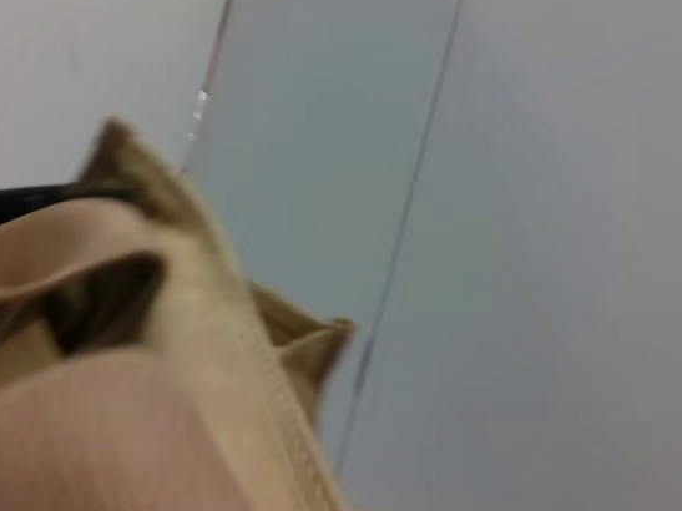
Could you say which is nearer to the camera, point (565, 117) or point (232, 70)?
point (565, 117)

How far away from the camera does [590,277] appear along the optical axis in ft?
1.765

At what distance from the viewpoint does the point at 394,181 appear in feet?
2.075

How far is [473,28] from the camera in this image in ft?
2.005

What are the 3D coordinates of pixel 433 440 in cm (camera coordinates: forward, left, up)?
(58.6, -7.1, -14.3)

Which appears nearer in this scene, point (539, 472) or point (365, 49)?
point (539, 472)

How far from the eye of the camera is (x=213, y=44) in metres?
0.752

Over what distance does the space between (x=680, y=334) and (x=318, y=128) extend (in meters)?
0.346

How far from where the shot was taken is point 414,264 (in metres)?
0.613

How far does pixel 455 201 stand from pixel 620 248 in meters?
0.131

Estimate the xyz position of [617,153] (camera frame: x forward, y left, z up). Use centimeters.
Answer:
(53.9, -19.7, 7.2)

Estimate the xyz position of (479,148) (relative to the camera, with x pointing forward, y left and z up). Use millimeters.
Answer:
(595, -109, 84)

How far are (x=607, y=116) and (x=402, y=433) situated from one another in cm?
28.6

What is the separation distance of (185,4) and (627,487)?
56.4 centimetres

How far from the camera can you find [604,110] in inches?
21.55

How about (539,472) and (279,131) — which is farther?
(279,131)

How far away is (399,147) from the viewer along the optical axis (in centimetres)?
63.4

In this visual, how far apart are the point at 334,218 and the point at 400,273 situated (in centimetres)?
8.3

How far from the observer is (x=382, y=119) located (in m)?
0.647

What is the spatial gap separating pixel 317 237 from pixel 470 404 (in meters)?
0.199

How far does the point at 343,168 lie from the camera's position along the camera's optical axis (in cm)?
66.2
